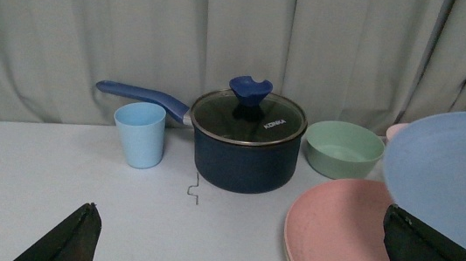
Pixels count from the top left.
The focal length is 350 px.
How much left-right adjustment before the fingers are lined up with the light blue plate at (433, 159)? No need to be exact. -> right: 24 cm
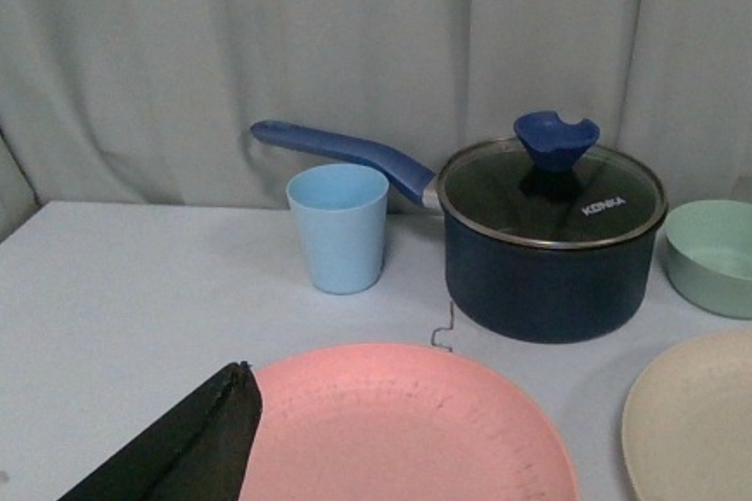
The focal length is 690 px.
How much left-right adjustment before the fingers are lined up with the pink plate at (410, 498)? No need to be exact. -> left: 4 cm
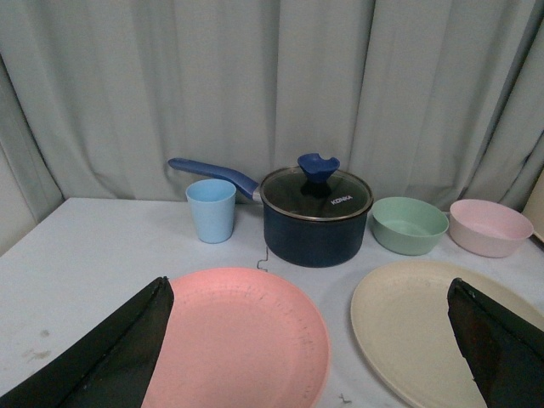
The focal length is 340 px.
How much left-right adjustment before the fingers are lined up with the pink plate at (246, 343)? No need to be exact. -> left: 4 cm
